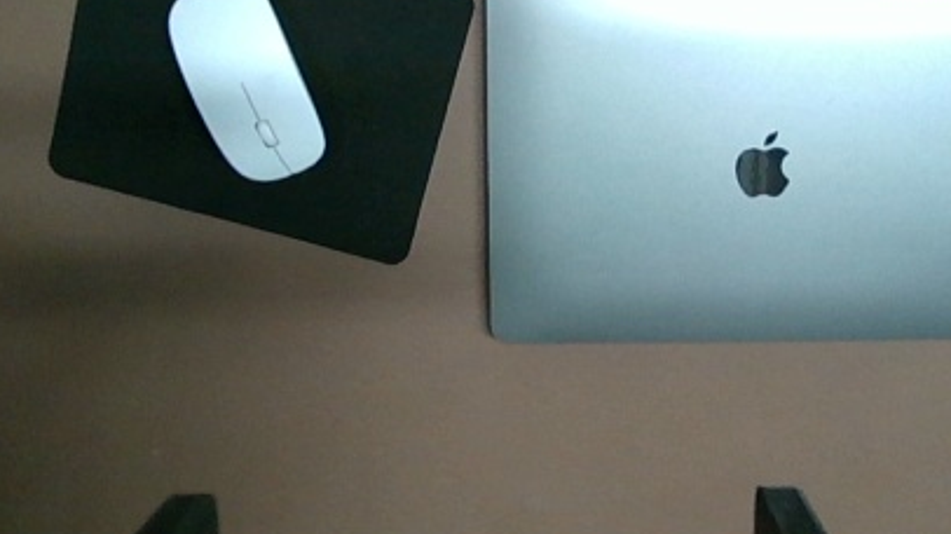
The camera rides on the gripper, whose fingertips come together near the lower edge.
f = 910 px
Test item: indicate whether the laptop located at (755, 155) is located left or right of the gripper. right
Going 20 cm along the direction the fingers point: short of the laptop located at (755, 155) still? yes
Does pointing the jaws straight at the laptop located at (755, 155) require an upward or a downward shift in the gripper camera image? up
